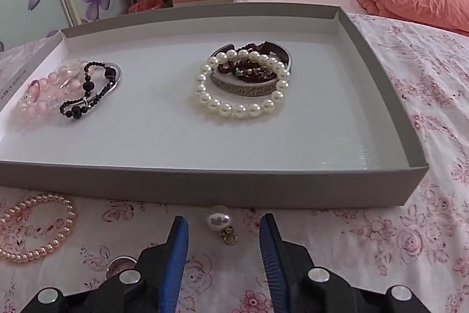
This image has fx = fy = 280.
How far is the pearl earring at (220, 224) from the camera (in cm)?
14.0
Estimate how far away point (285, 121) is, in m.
0.180
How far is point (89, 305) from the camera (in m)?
0.063
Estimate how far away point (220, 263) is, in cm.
12.5
